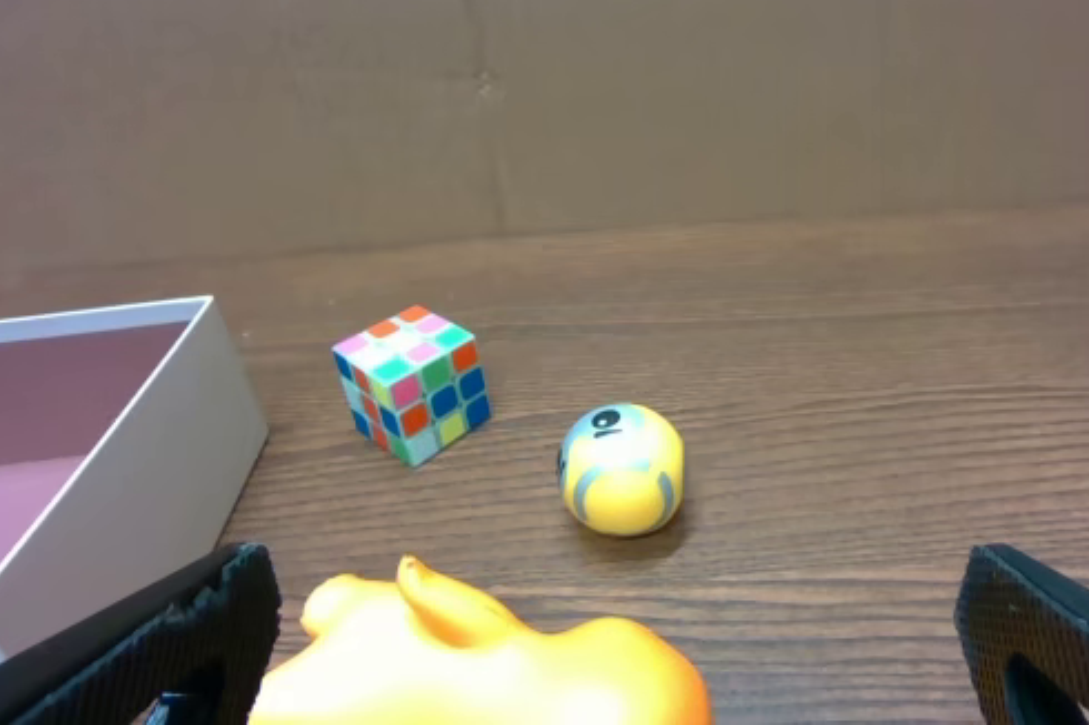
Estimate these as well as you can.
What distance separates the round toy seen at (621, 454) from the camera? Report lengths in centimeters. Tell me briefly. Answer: Estimated at 30.1 cm.
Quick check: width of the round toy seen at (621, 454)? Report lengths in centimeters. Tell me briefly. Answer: I'd put it at 5.4 cm.
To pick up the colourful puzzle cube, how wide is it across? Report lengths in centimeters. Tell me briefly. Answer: That'd be about 7.7 cm.
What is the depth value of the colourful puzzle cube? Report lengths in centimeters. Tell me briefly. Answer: It's 36.7 cm away.
